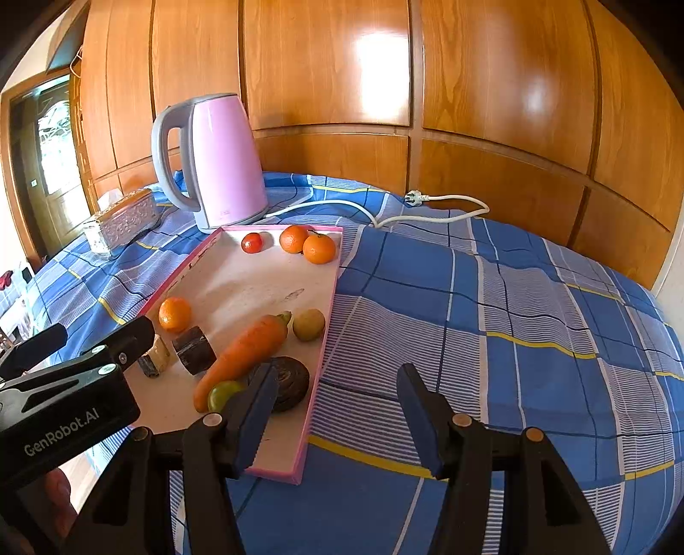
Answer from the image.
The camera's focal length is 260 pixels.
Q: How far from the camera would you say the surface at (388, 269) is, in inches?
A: 12.6 inches
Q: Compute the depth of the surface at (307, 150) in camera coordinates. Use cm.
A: 50.2 centimeters
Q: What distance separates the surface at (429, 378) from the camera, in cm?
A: 19.9 centimeters
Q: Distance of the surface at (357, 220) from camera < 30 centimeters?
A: nope
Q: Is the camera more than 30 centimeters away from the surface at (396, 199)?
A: yep
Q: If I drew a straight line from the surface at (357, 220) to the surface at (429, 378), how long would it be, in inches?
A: 12.1 inches
